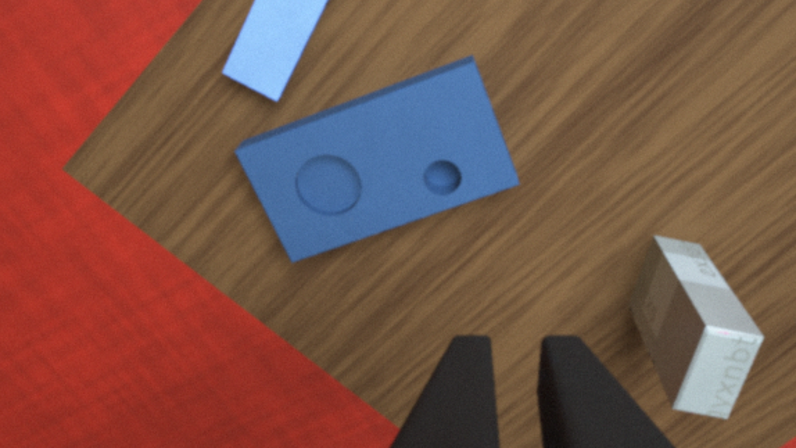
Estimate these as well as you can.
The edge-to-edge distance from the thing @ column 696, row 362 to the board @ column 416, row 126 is 0.053m.
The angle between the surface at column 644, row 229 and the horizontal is 0°.
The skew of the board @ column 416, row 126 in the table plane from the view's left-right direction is 22°.
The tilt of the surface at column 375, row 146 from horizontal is 0°.
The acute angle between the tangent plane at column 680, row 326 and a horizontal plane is 90°.
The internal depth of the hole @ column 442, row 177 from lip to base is 0.008m.
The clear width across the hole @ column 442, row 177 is 0.012m.
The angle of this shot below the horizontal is 64°.
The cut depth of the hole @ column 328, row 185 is 0.004m.
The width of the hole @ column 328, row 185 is 0.021m.
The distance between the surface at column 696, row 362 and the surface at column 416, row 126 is 0.106m.
